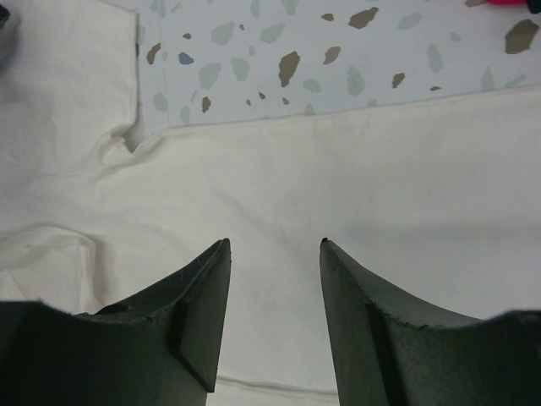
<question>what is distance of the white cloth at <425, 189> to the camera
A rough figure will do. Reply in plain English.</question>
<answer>About 21 cm from the camera.</answer>
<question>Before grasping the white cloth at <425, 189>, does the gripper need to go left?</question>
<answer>no</answer>
